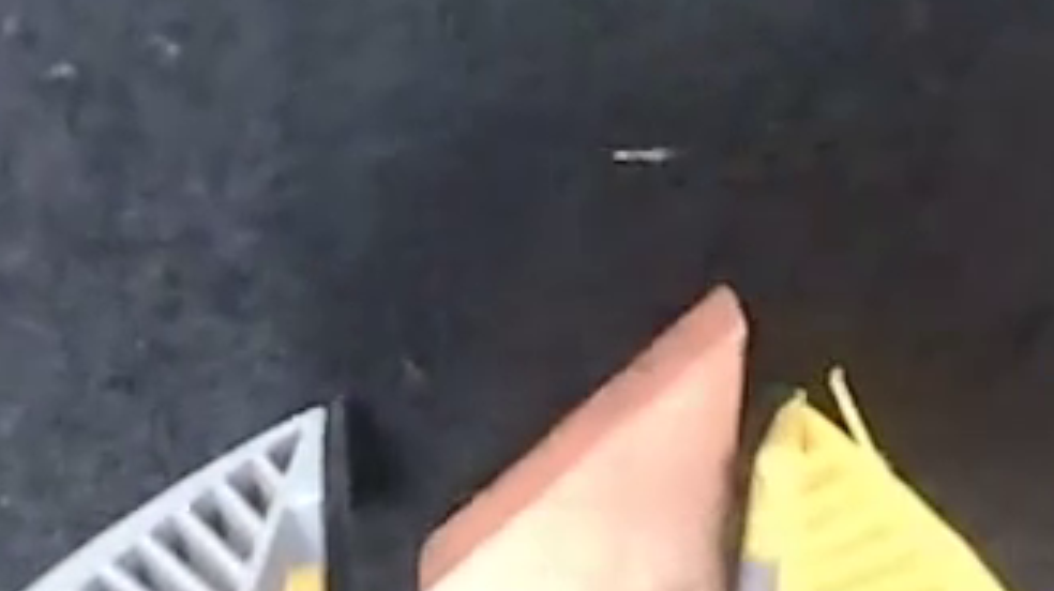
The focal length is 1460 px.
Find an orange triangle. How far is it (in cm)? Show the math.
Pixel: (580, 566)
Endpoints: (443, 528), (725, 546)
Span in the image = sqrt((725 - 443)**2 + (546 - 528)**2) = 283 px
Actual span ~ 2.3 cm
Depth = focal length * actual span / span in the image = 1460 * 2.3 / 283 = 11.9 cm
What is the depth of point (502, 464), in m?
0.120
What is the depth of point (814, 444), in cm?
11.4
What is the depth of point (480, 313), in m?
0.114
